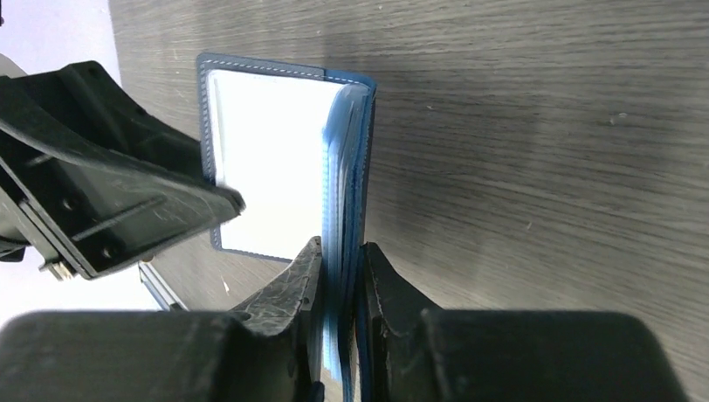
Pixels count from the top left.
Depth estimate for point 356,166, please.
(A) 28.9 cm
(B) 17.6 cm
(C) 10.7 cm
(C)
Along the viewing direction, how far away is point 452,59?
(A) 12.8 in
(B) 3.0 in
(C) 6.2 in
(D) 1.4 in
(C)
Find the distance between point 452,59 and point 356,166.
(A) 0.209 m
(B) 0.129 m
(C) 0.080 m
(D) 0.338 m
(C)
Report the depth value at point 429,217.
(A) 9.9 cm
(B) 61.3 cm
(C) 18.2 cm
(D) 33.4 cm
(C)
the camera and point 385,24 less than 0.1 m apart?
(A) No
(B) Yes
(A)
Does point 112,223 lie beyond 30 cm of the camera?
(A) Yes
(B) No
(B)
